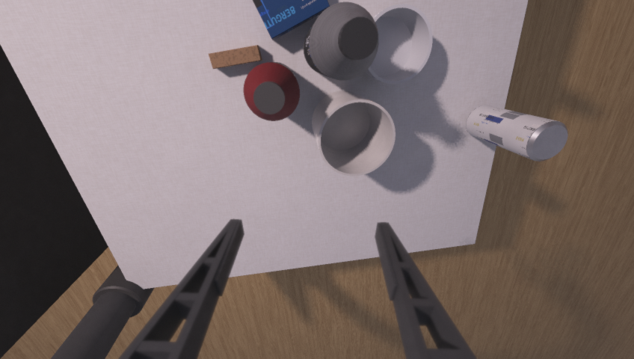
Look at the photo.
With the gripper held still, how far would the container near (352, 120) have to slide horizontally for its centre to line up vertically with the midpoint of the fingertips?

About 0.078 m.

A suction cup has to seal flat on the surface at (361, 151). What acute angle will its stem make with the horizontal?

About 0°.

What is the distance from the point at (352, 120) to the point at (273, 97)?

About 0.196 m.

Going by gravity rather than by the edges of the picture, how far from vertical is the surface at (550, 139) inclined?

About 90°.

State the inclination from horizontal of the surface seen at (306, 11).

About 0°.

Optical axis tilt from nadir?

About 25°.

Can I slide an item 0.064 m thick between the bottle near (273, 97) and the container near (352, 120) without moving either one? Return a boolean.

False

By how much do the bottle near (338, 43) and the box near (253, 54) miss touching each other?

About 0.061 m.

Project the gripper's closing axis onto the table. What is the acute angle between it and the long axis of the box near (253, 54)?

About 10°.

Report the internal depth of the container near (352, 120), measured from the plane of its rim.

About 0.101 m.

